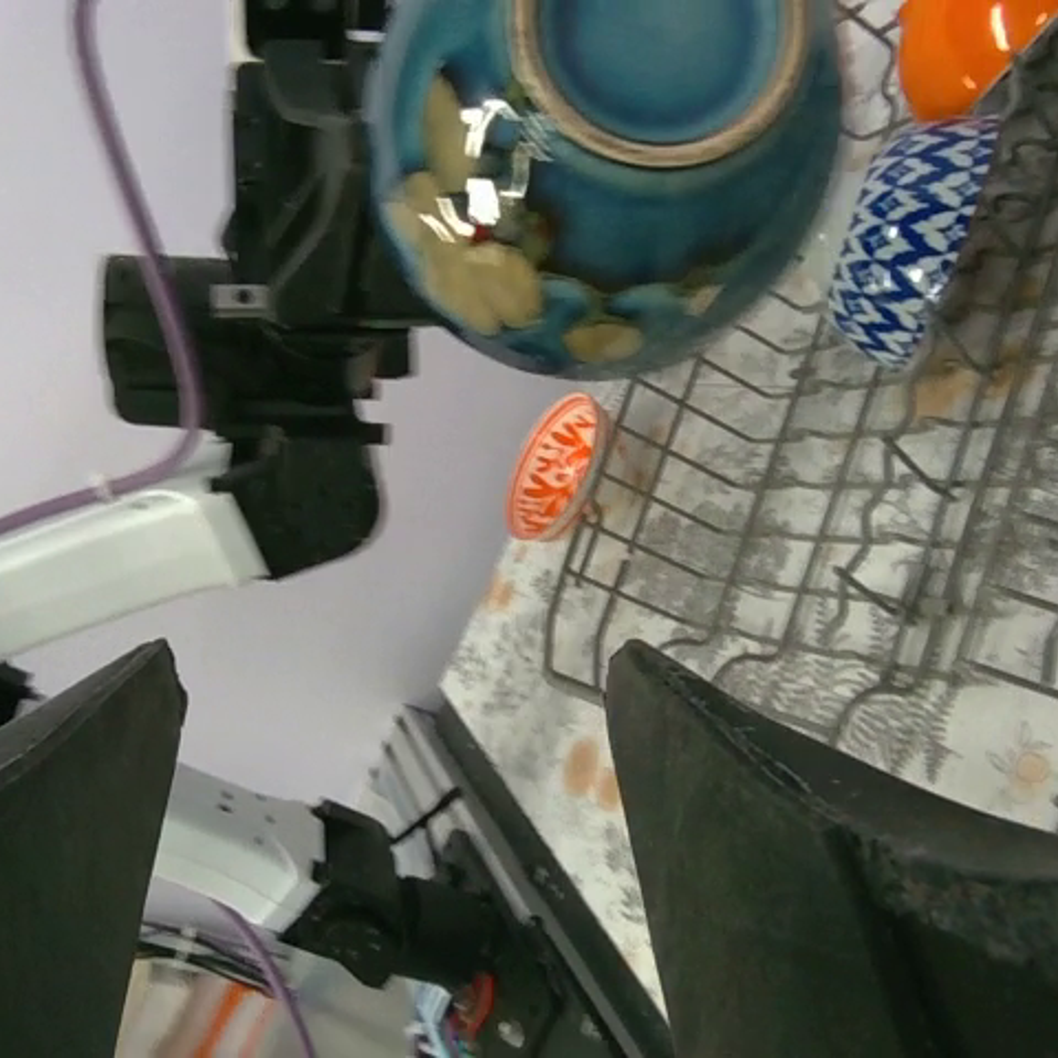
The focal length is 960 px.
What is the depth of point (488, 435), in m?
0.88
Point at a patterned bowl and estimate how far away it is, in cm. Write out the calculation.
Location: (922, 186)
Endpoints: (854, 213), (959, 248)
Size in pixels = sqrt((959 - 854)**2 + (248 - 213)**2) = 111 px
Real size ~ 4.5 cm
Distance = focal length * real size / size in pixels = 960 * 4.5 / 111 = 38.9 cm
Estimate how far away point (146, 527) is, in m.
0.44
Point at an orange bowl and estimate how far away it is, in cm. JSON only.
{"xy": [554, 479], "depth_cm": 69.6}
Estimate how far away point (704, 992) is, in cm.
10.3
